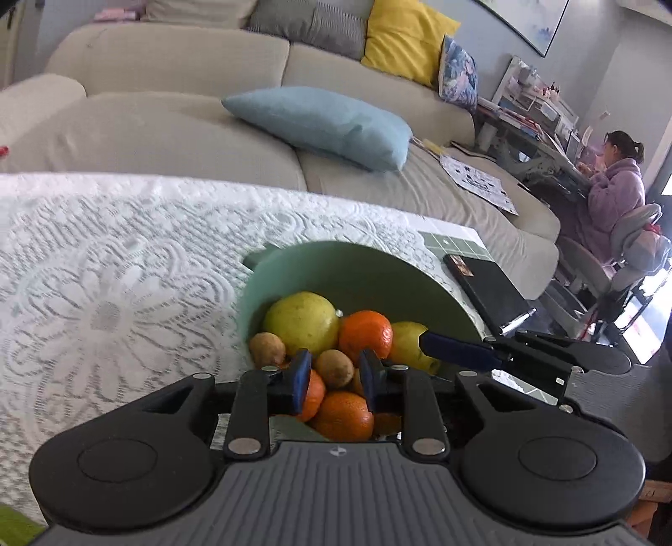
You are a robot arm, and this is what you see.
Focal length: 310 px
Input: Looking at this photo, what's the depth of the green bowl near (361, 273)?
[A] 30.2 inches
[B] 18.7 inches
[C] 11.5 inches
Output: [C]
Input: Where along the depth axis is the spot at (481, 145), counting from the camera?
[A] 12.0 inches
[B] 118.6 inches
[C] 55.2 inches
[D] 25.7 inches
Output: [C]
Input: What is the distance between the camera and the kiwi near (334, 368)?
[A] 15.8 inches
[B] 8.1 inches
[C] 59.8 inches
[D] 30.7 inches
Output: [B]
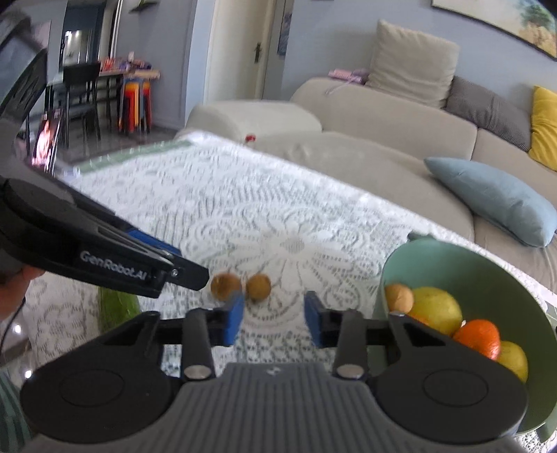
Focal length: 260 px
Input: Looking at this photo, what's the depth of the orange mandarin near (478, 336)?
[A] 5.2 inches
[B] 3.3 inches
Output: [A]
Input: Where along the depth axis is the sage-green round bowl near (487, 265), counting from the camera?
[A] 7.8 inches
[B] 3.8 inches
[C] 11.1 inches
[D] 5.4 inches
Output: [A]
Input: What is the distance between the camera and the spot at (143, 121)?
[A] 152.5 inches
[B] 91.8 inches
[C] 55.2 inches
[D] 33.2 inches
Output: [B]
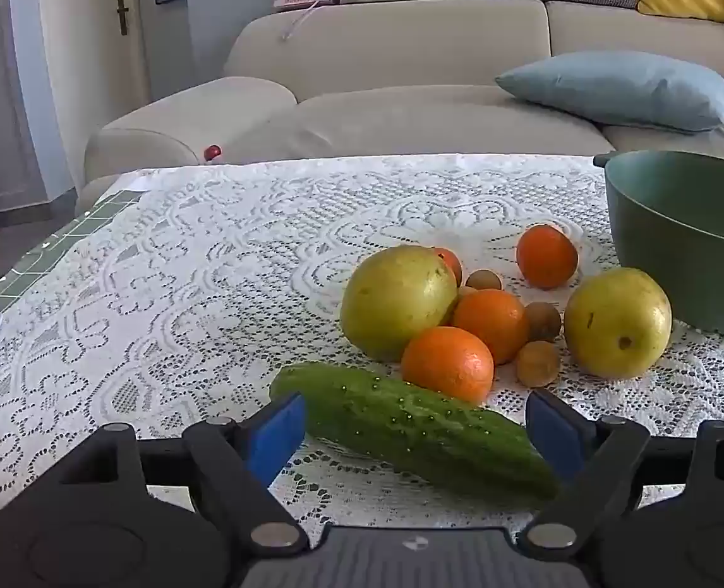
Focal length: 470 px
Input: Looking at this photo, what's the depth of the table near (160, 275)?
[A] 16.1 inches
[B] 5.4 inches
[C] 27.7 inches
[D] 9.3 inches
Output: [A]
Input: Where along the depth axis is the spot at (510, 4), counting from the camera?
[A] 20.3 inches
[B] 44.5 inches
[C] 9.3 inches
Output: [B]
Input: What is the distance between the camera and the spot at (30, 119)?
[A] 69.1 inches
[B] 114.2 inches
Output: [A]
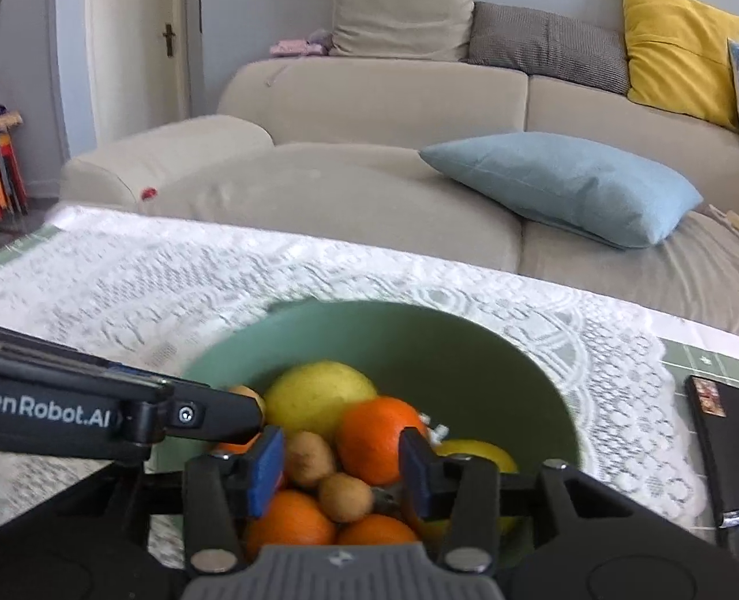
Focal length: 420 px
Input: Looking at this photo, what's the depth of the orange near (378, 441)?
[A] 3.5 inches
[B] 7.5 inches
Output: [B]
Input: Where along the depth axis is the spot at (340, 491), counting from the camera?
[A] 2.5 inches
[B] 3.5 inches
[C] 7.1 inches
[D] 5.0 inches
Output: [C]
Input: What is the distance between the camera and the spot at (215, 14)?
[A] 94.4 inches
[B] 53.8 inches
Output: [B]
